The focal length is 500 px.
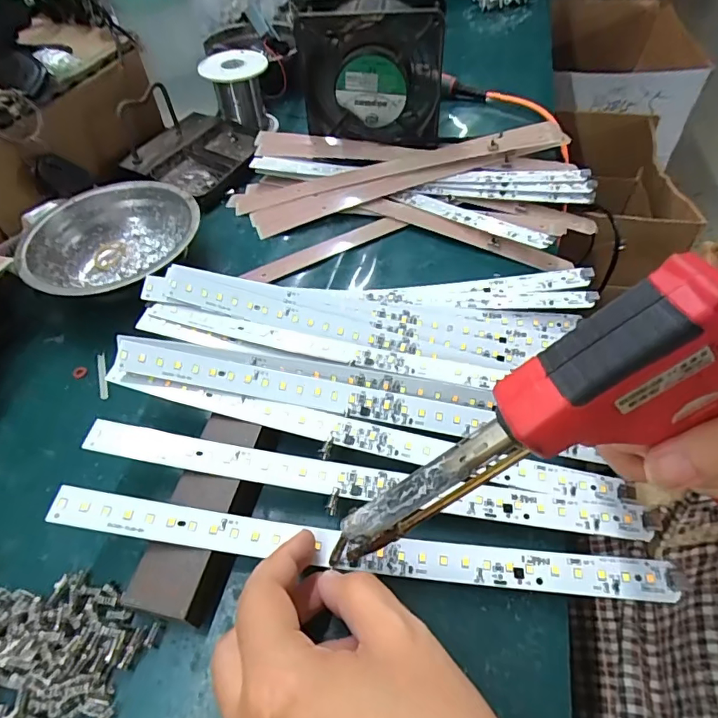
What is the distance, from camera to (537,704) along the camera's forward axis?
206 mm

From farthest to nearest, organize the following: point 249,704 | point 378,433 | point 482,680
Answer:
1. point 378,433
2. point 482,680
3. point 249,704

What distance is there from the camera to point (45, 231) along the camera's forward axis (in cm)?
38.5

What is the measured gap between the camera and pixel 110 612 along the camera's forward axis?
0.762ft

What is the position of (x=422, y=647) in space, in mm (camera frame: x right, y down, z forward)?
(22, 98, 169)

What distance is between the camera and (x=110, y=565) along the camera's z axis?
0.249 meters

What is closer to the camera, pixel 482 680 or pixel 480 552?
pixel 482 680

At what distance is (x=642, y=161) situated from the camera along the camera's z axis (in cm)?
107.4

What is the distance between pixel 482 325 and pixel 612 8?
5.315 feet

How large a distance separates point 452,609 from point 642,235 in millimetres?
779

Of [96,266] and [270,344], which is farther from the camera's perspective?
[96,266]

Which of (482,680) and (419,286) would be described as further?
(419,286)

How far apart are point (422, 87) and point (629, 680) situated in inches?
21.93

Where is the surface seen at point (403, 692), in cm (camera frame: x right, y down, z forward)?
(1.4, 10.3, 15.4)

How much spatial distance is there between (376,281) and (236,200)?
165mm

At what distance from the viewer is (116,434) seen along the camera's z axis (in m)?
0.263

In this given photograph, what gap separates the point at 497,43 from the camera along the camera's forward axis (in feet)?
2.569

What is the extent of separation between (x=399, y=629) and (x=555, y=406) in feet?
0.309

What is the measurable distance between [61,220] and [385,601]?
373 millimetres

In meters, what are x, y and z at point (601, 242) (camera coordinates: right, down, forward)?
(0.395, -0.190, 0.816)

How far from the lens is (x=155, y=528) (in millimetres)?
235

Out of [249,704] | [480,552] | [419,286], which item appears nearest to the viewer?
[249,704]

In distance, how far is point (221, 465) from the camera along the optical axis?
0.851 ft
